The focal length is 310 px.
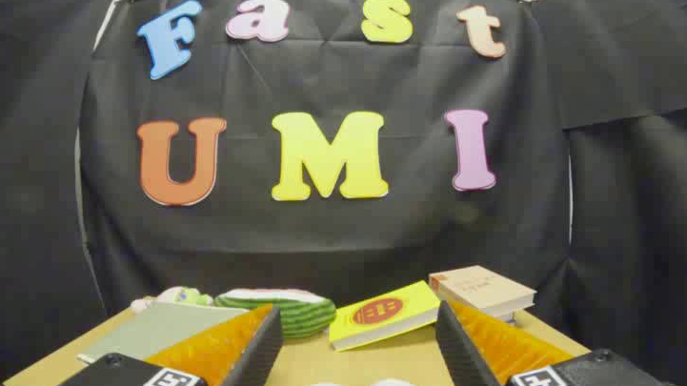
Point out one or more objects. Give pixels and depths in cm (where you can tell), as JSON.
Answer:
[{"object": "flat grey-green board", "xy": [158, 329]}, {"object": "small green toy", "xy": [180, 297], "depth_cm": 63.7}, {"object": "beige book", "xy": [483, 290], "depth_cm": 66.5}, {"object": "worktop", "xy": [396, 364], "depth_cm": 56.1}, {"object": "yellow book", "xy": [383, 315], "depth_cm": 66.5}, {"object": "watermelon slice", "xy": [306, 314], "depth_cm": 65.5}]

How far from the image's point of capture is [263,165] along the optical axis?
0.93m

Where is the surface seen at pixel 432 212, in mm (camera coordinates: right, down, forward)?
(280, 71, 944)

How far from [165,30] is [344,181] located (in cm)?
98.6

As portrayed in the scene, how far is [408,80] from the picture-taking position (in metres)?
0.95

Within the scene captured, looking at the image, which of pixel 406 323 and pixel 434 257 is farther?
pixel 434 257

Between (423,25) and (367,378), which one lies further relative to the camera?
(423,25)

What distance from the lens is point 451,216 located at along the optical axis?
95.1 centimetres

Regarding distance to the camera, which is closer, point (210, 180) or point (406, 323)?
point (406, 323)

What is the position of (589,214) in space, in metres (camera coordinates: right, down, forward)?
(0.898, 0.105, 0.854)

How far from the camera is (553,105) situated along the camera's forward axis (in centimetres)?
94.6

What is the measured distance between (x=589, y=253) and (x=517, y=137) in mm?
581

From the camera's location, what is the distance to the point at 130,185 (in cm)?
88.5

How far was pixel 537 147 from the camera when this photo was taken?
0.95 m

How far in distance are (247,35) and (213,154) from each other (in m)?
0.49

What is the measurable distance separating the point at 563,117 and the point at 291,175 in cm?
104.2

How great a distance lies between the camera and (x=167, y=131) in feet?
2.97

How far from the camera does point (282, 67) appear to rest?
923 millimetres
